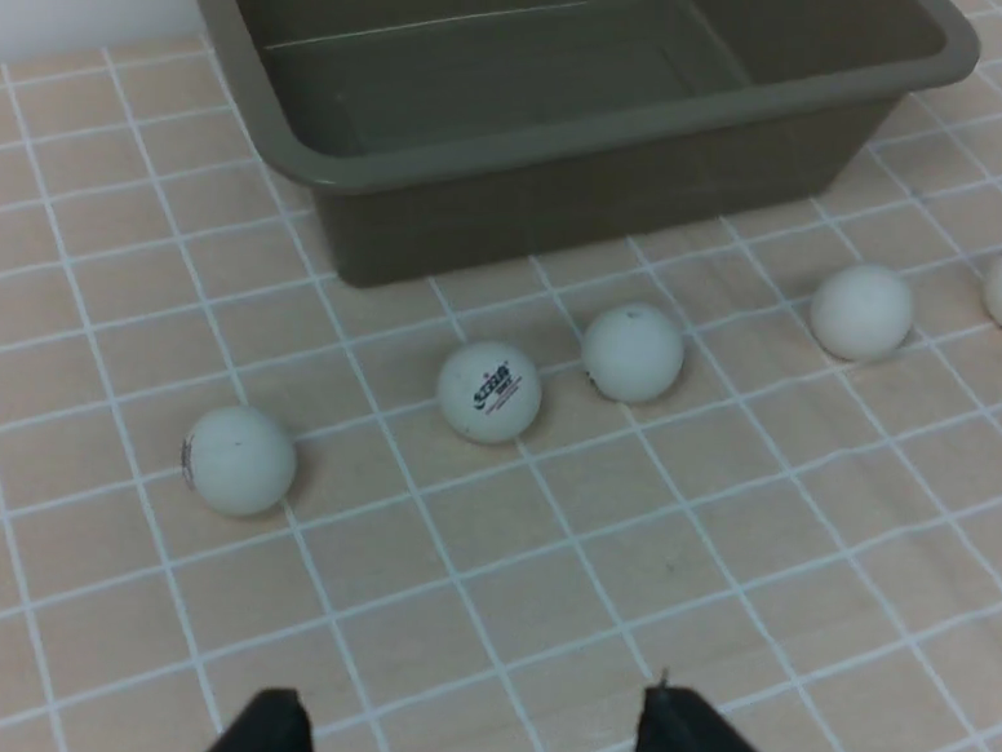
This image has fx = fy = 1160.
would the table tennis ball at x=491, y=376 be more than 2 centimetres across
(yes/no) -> yes
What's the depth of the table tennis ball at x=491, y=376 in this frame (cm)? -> approx. 42.9 centimetres
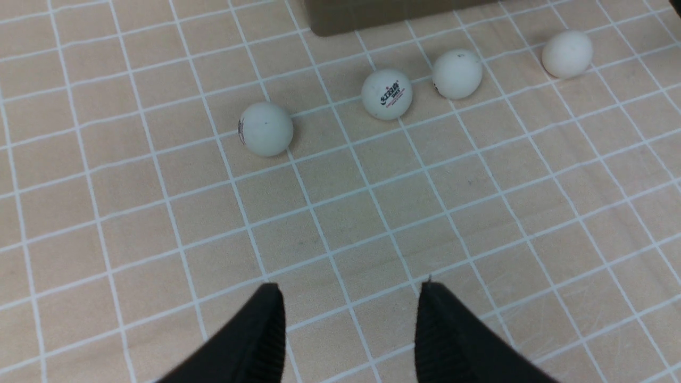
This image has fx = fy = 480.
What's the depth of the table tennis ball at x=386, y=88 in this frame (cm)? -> approx. 36.0 centimetres
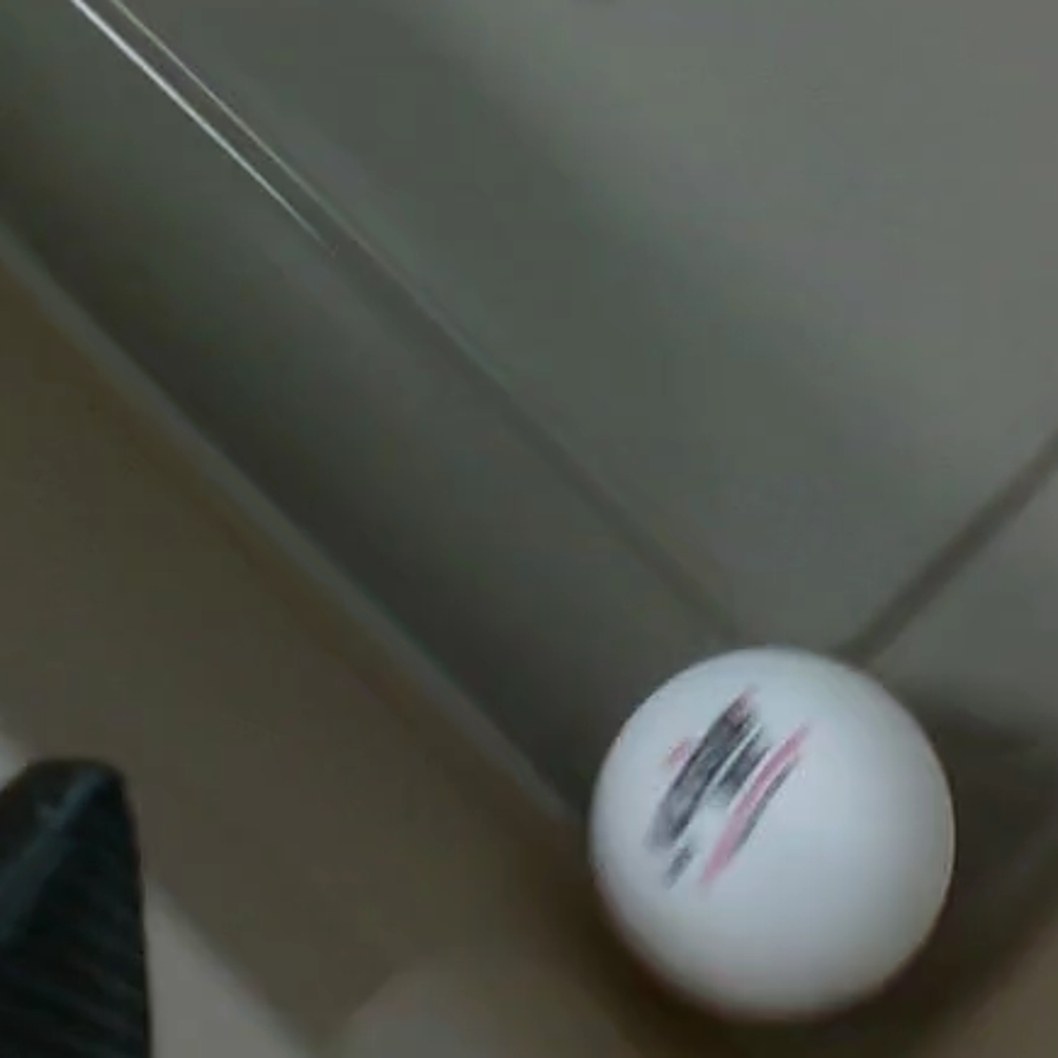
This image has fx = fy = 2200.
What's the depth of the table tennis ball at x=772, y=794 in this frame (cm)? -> approx. 23.2 centimetres
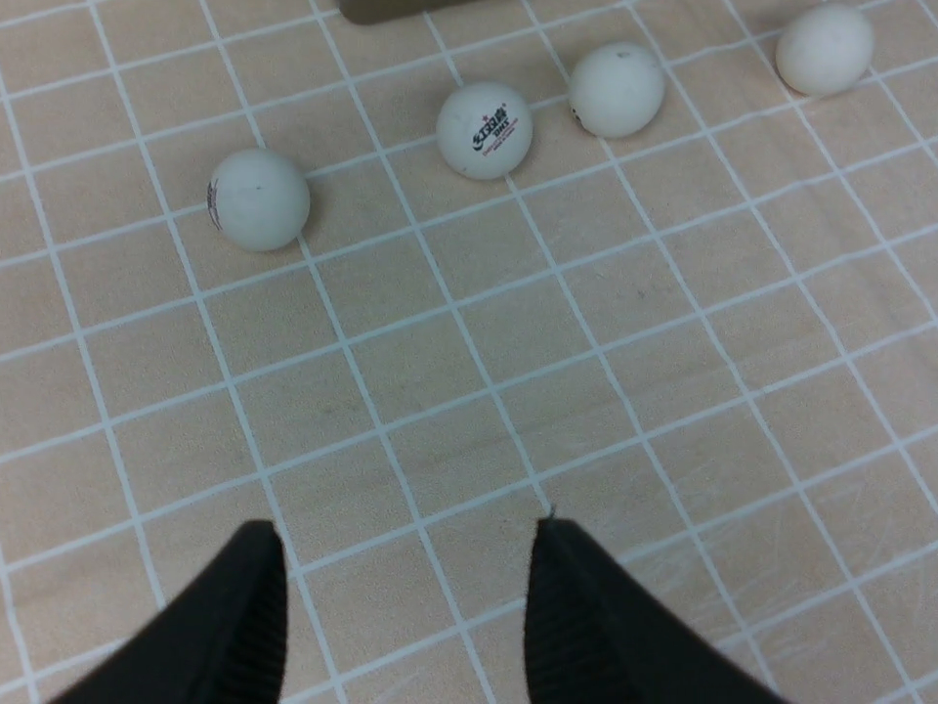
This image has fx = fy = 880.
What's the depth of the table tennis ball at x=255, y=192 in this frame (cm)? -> approx. 33.3 centimetres
